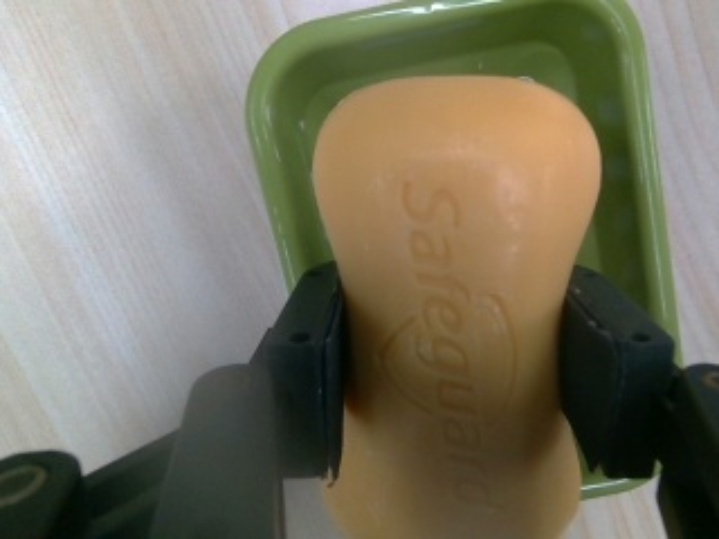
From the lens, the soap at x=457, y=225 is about 7.2 centimeters away.
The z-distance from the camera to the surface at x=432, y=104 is 7.4 centimeters.
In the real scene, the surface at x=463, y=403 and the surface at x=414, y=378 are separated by 0.9 centimeters, point to point.
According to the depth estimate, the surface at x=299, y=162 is 12.5 centimeters from the camera.
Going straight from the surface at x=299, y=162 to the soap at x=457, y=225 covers 6.3 centimeters.
